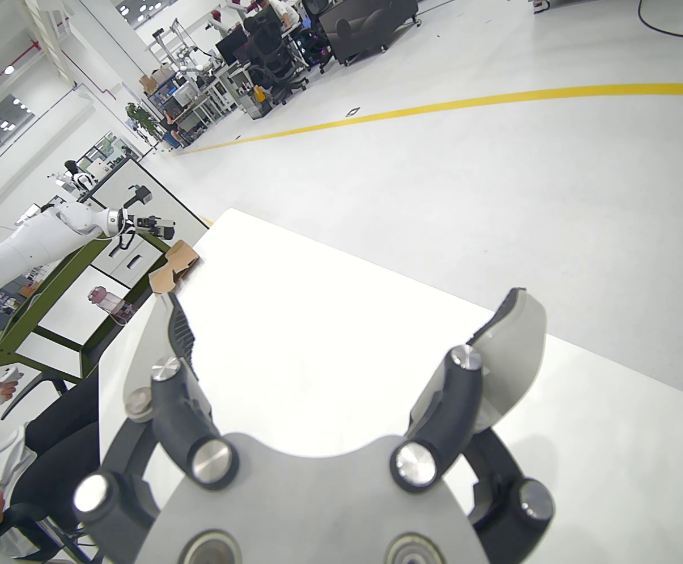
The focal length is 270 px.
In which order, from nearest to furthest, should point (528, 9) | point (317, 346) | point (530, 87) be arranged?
point (317, 346) < point (530, 87) < point (528, 9)

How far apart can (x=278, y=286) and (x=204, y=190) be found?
128.83 inches

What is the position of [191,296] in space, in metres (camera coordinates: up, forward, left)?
(-0.034, 0.619, 0.356)

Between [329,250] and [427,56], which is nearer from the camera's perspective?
[329,250]

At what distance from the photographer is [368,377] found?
0.311 m

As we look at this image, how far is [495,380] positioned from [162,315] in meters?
0.114

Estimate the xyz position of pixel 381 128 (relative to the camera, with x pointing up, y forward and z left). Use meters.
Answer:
(1.144, 1.959, -0.300)

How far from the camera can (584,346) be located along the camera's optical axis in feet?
2.370

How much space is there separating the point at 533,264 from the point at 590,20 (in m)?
2.048

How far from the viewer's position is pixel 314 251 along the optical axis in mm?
492

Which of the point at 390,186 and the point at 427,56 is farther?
the point at 427,56

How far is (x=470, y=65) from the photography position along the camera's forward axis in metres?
1.879

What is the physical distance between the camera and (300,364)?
0.369m

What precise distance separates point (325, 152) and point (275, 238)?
1856mm

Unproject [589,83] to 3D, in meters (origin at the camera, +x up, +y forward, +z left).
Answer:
(0.992, 1.233, -1.251)

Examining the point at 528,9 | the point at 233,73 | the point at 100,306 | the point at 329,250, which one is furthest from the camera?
the point at 233,73

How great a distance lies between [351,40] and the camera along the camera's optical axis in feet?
8.617

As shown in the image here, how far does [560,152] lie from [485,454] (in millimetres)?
1487

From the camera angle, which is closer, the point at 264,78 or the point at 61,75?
the point at 264,78

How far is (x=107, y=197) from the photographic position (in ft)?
4.362

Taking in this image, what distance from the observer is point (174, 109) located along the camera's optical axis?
401.8cm

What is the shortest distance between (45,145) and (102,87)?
1.442 metres

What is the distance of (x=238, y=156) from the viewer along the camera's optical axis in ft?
10.441
